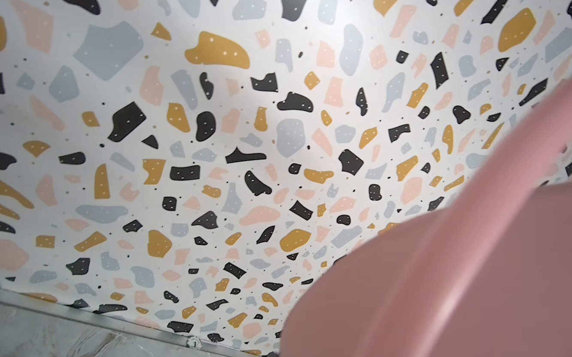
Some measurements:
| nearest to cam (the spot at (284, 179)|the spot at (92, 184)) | The spot at (92, 184). |
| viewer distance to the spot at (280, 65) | 40.2 cm. |
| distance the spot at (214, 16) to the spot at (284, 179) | 24.4 cm. |
